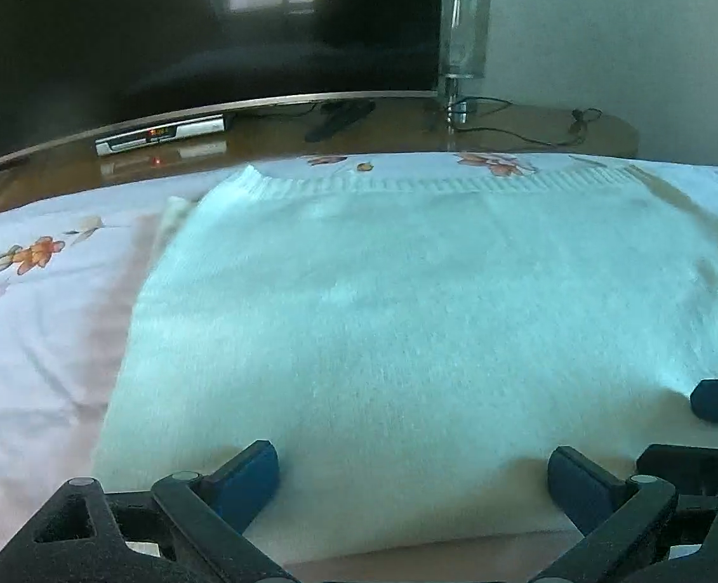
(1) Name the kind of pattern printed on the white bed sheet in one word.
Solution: Floral
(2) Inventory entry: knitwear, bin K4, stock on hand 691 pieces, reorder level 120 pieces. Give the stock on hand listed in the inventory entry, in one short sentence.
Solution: The stock on hand is 691 pieces.
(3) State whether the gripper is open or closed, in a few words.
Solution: Open, with its fingers apart
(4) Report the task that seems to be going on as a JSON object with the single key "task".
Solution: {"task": "folding or handling a knitted garment on a bed"}
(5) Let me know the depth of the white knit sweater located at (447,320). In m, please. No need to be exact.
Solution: 0.20
